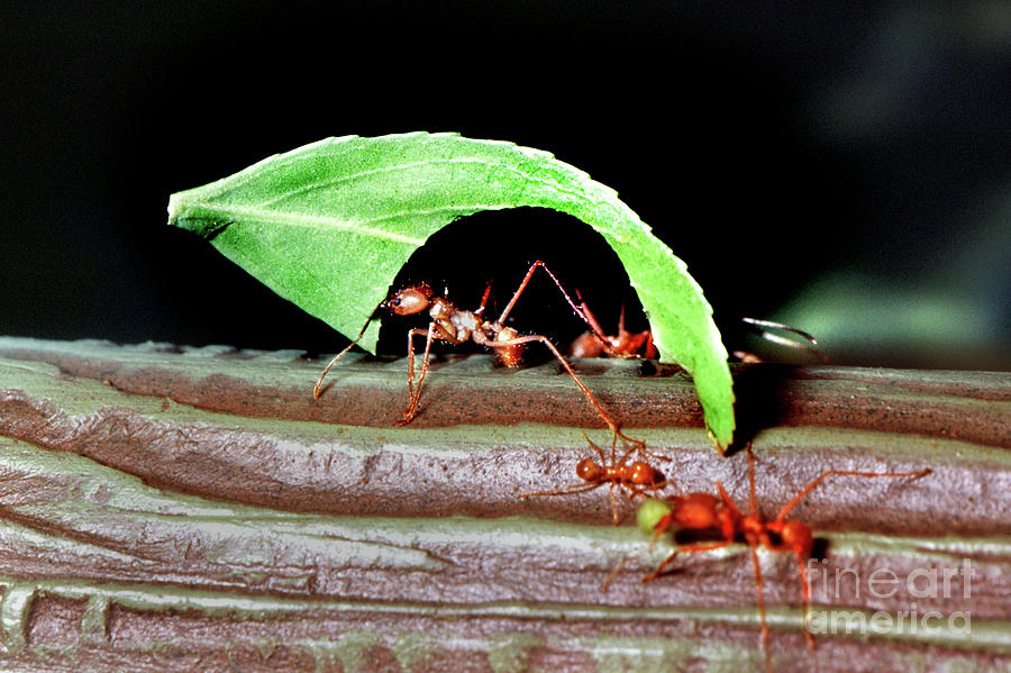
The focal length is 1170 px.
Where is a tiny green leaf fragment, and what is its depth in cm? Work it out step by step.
Pixel: (402, 205)
Edges: (173, 196), (708, 303)
Apparent size = sqrt((708 - 173)**2 + (303 - 196)**2) = 546 px
True size ~ 2.1 cm
Depth = focal length * true size / apparent size = 1170 * 2.1 / 546 = 4.5 cm
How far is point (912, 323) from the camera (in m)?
0.06
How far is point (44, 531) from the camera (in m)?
0.04
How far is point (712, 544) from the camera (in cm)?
3.7
